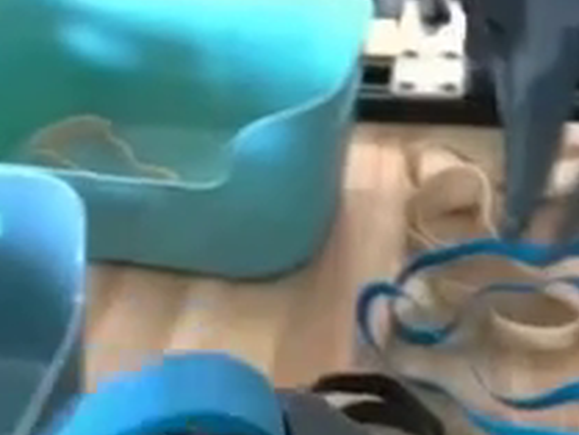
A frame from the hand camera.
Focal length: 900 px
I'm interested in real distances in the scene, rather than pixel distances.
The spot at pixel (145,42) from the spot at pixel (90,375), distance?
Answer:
26.9 cm
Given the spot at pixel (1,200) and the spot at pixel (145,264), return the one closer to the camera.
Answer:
the spot at pixel (1,200)
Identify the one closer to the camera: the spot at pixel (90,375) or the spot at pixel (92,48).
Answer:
the spot at pixel (90,375)
